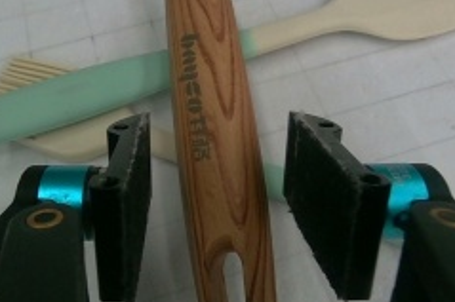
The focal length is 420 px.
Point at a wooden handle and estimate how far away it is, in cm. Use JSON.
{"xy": [214, 120], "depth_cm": 10.7}
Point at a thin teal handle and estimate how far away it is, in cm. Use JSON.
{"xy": [77, 95], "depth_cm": 12.9}
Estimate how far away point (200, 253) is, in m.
0.097
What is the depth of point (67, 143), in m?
0.132
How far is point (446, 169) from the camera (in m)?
0.130
